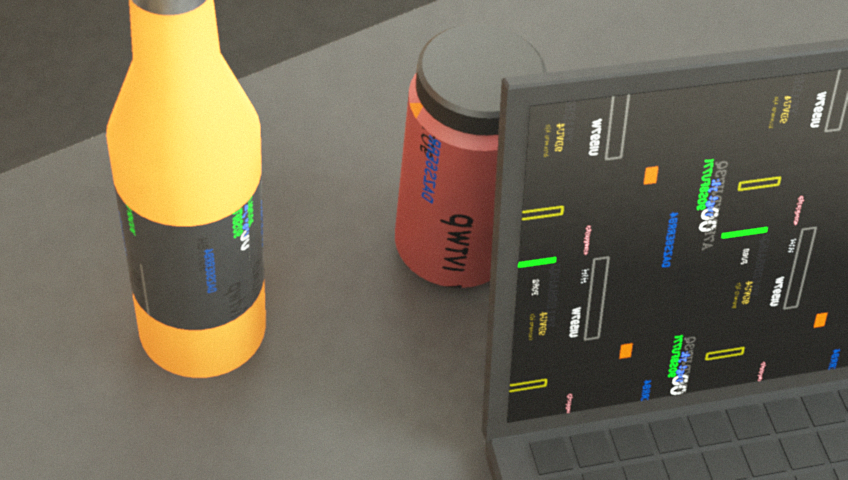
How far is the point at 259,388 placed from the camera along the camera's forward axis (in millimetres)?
620

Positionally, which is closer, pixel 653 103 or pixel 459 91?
pixel 653 103

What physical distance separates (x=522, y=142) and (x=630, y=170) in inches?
1.94

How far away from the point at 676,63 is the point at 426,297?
0.670ft

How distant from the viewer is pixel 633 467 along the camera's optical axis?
59.5 cm

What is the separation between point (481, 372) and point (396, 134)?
15.4 cm

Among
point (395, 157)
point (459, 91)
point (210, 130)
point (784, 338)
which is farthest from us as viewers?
point (395, 157)

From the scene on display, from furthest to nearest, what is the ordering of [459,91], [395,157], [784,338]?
[395,157], [784,338], [459,91]

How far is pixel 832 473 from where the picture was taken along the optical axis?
60.2 cm

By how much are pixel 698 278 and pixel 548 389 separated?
0.268ft

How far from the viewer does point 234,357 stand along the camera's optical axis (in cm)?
61.7

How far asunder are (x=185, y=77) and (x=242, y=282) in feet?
0.398

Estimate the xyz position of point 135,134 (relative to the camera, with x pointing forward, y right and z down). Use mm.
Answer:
(503, -109, -40)

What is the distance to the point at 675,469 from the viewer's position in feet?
1.956

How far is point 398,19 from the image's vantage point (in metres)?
0.776

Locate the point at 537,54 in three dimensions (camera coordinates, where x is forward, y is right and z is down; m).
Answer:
(0.585, 0.050, -0.081)

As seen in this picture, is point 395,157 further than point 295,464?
Yes

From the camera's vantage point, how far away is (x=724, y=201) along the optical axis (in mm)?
546

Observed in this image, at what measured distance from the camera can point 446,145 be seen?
577 mm

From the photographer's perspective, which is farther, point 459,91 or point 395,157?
point 395,157

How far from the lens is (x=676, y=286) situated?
56.9 centimetres

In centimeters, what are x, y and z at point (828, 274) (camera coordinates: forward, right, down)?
(58.7, 17.8, 1.5)

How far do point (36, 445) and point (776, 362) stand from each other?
0.337 m
